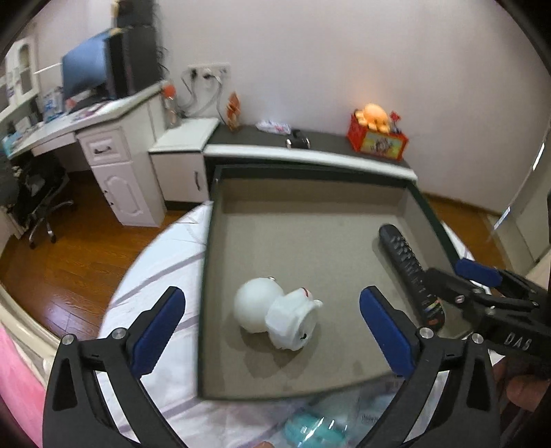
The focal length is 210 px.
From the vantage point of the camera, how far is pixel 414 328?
64 mm

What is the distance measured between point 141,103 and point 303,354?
109.2 cm

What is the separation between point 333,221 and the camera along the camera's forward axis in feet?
0.854

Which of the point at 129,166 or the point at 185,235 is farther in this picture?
the point at 129,166

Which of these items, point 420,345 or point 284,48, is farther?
point 284,48

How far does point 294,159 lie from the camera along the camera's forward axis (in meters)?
0.933

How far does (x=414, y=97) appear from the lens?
906 mm

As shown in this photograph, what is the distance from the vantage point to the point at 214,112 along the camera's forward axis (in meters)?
1.095

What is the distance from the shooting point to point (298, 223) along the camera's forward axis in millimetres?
253

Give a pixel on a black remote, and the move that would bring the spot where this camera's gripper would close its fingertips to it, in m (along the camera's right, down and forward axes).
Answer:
(409, 272), offset (0.154, 0.015, 0.063)

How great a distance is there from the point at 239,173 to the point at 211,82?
1.070 meters

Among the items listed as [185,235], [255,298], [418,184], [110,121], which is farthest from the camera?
[418,184]

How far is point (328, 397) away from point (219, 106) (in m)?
1.312

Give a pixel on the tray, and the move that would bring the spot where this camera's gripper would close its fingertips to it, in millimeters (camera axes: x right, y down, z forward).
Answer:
(310, 172), offset (48, -100, 116)

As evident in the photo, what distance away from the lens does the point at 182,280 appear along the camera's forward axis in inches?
7.70

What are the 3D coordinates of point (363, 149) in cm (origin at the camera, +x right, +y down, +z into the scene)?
(50.5, -42.4, 102.7)

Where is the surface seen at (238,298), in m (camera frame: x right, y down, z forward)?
(-0.023, 0.052, 0.148)

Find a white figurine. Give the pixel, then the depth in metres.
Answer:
(276,310), 0.134 metres

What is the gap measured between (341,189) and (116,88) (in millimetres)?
1085

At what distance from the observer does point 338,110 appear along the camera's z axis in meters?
1.065
